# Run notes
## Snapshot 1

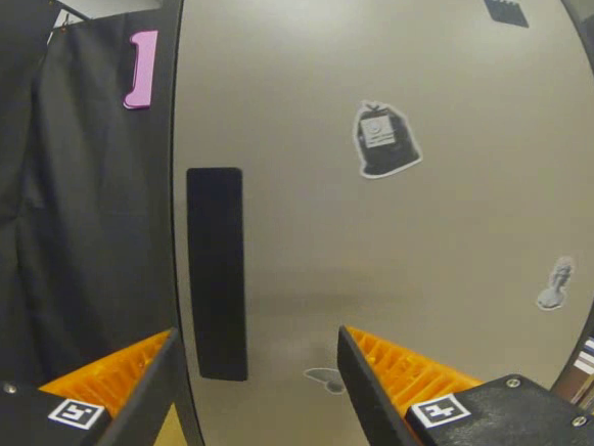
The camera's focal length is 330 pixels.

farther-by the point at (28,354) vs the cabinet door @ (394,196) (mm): 481
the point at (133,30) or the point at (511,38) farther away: point at (133,30)
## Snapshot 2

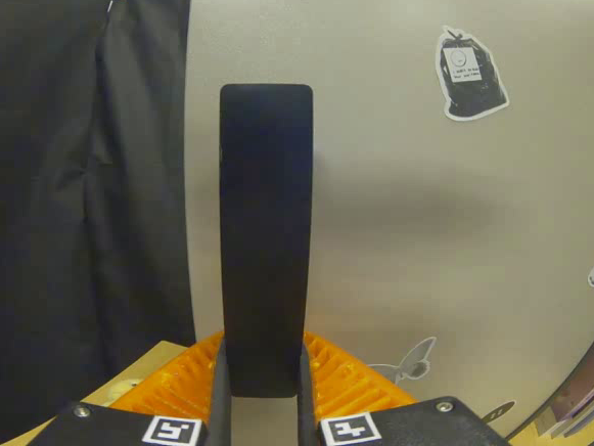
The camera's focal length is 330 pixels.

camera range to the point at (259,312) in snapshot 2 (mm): 122
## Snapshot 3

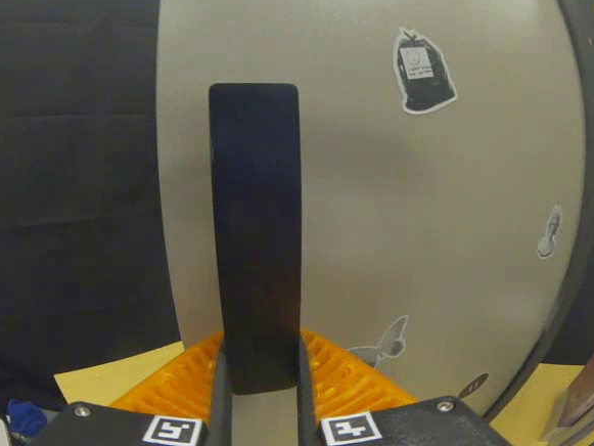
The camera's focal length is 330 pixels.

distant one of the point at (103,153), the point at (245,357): point at (103,153)
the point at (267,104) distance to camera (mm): 99
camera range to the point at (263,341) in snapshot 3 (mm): 125
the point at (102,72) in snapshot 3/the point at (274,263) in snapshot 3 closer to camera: point at (274,263) in snapshot 3
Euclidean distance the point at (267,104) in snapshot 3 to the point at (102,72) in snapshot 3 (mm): 1032
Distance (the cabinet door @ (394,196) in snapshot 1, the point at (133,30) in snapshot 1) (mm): 1186
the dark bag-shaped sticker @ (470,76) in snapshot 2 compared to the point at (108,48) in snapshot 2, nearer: dark bag-shaped sticker @ (470,76) in snapshot 2
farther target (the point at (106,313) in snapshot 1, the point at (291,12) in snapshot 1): point at (106,313) in snapshot 1
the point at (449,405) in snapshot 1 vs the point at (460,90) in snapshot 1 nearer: point at (449,405) in snapshot 1
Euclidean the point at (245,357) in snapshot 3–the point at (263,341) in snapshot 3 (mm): 11
